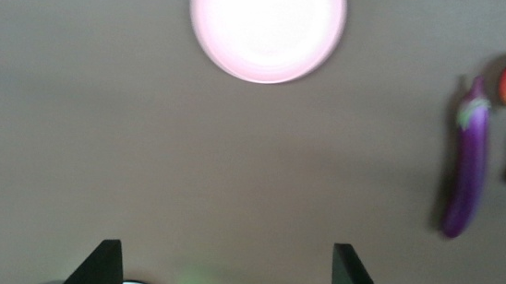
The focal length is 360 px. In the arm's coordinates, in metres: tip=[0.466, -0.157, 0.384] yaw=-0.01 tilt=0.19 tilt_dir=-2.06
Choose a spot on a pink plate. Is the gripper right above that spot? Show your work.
Pink plate: pixel (269, 2)
Where the gripper would land: (265, 104)
Offset right in the picture: about 0.007 m
Offset up in the picture: about 0.143 m
Picture right, in the arm's axes = (cos(yaw), sin(yaw)) = (cos(-0.01), sin(-0.01)) = (1.000, -0.010)
Picture up, in the arm's axes = (-sin(yaw), cos(yaw)) = (0.010, 1.000)
Move = offset right * picture right + offset up * picture up = 0.007 * (1.000, -0.010) + 0.143 * (0.010, 1.000) = (0.008, 0.143) m
Goal = tip + move = (0.466, -0.157) + (0.008, 0.143) = (0.474, -0.014) m
Length of the move = sqrt(0.008^2 + 0.143^2) = 0.143 m
Lined up (within 0.02 m)? 0.143 >= 0.02, so no
